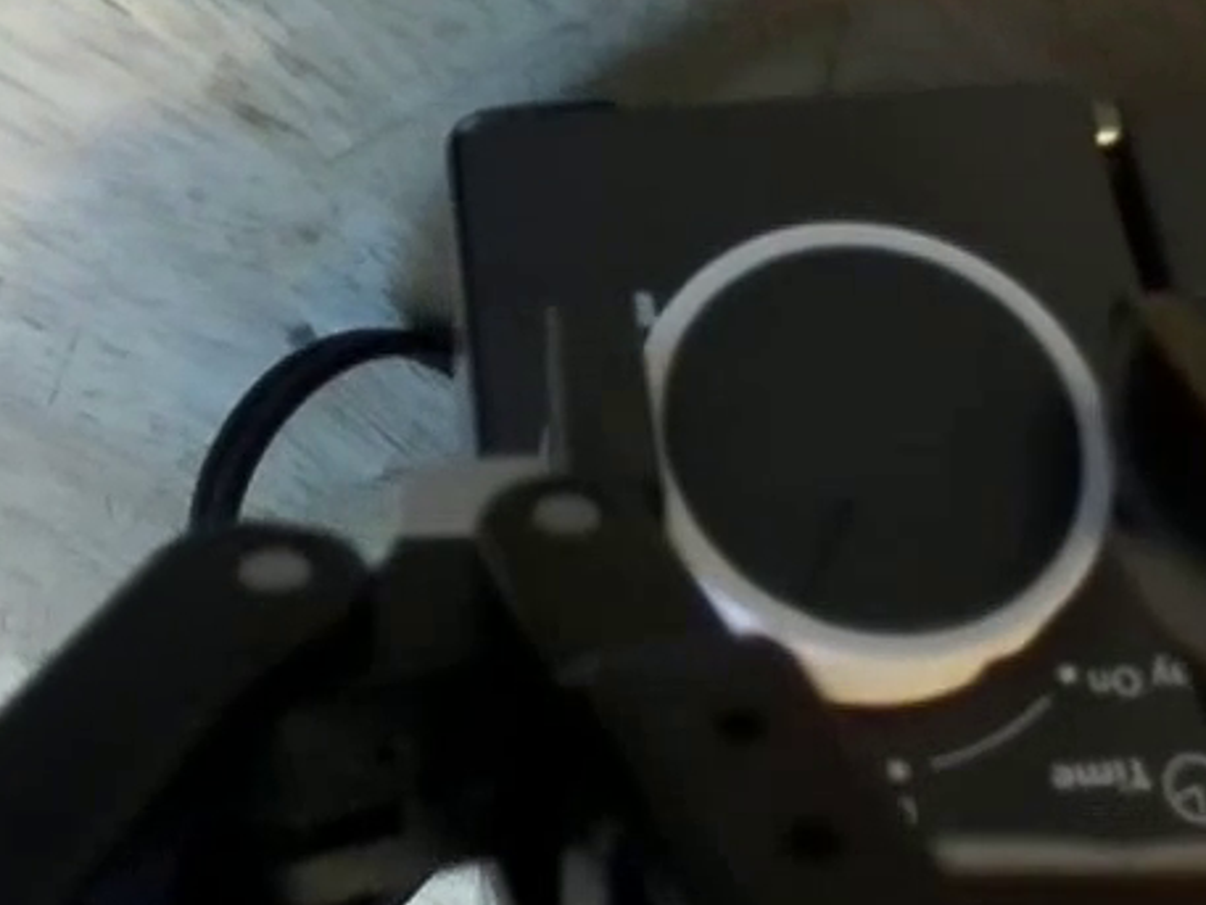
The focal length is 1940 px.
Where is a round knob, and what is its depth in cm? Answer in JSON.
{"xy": [888, 470], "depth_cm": 17.8}
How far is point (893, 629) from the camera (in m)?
0.170
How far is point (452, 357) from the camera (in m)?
0.289
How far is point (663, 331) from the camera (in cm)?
18.7
